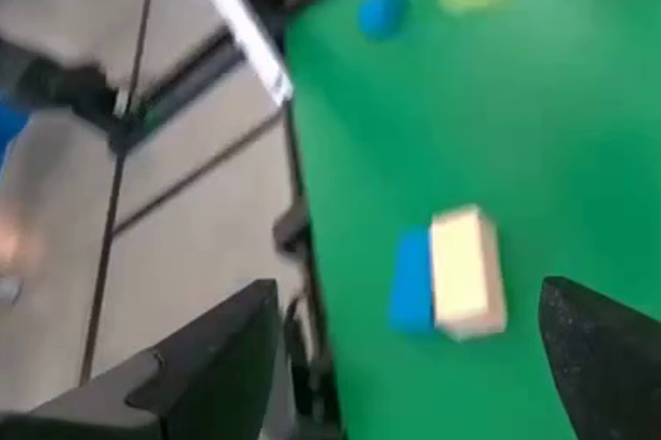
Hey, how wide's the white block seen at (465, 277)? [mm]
roughly 38 mm
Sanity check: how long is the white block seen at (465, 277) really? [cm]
roughly 7.0 cm
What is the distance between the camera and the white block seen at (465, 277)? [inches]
roughly 11.4 in
